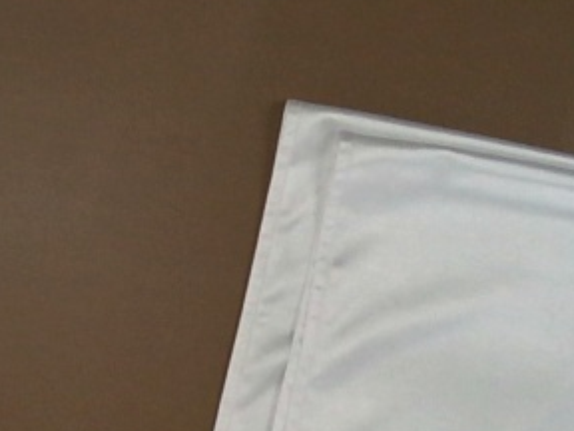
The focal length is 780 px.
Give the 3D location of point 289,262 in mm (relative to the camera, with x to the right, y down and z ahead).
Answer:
(2, 36, 583)

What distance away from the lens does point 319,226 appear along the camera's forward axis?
0.586m

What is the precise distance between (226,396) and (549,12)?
0.375m

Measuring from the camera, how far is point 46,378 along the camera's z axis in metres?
0.561

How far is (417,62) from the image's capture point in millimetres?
606

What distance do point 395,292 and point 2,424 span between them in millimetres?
313

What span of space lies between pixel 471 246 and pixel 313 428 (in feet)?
0.590

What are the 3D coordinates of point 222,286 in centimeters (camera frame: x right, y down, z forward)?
(-4.9, 5.4, 57.9)

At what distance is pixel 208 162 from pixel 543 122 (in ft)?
0.829

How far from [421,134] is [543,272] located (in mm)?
138

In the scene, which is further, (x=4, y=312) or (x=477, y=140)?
(x=477, y=140)

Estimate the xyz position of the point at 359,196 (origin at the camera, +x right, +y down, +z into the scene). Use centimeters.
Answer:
(5.3, -1.3, 58.9)

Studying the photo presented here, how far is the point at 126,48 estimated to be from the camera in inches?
23.13

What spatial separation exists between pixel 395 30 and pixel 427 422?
11.58 inches

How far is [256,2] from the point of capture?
599 millimetres

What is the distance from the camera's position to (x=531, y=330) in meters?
0.595

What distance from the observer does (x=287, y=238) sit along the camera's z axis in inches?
22.99

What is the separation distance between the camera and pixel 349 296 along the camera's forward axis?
1.915 feet

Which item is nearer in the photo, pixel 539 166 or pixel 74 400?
pixel 74 400

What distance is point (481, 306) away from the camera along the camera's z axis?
1.945ft

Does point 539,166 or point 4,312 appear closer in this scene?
point 4,312
